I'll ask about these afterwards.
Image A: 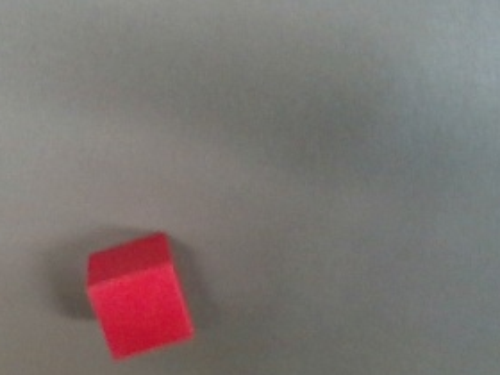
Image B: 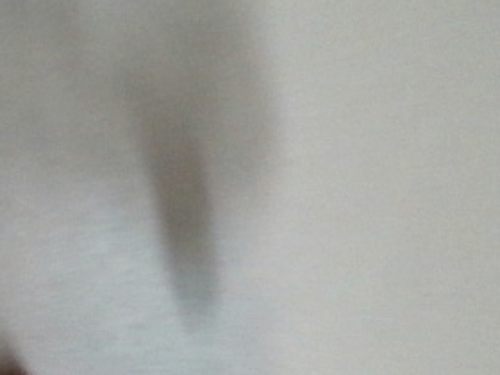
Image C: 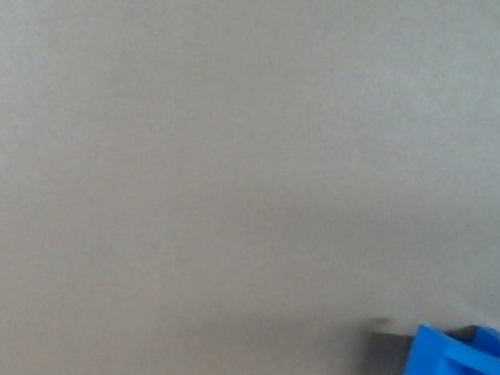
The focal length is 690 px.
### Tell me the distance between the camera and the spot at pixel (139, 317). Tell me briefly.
Estimated at 0.590 m.

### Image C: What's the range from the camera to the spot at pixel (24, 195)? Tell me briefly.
Looks like 0.567 m.

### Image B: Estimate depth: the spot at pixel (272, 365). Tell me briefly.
Maybe 0.186 m.

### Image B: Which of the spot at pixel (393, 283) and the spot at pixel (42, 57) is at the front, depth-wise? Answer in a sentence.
The spot at pixel (42, 57) sits closer.

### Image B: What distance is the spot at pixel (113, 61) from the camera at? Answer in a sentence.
It's roughly 0.144 m from the lens.

